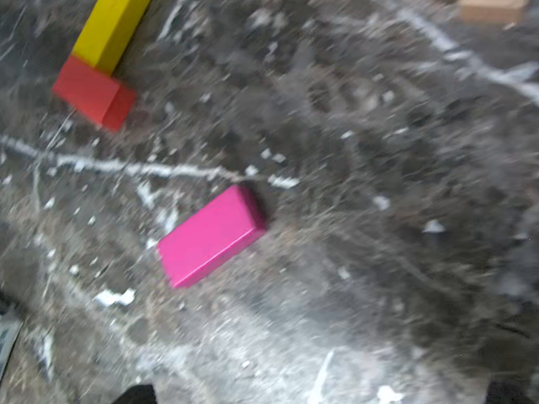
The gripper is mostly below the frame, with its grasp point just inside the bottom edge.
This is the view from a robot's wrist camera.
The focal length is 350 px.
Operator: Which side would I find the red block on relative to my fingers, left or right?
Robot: left
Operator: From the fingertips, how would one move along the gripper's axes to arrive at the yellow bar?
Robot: left: 139 millimetres, up: 91 millimetres, forward: 217 millimetres
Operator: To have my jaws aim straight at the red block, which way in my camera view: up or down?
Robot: up
